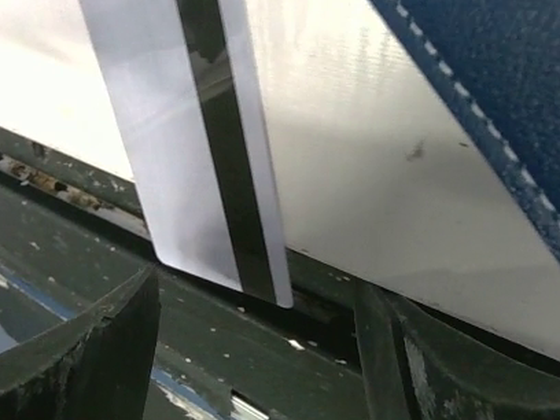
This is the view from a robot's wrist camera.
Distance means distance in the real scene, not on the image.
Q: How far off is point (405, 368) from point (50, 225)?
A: About 6.7 in
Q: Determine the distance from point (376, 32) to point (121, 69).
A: About 2.9 in
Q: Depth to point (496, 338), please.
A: About 4.3 in
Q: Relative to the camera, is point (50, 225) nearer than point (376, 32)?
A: No
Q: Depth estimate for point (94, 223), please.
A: About 7.9 in
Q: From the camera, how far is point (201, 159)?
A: About 5.4 in
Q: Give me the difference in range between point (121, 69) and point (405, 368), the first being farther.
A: About 1.8 in
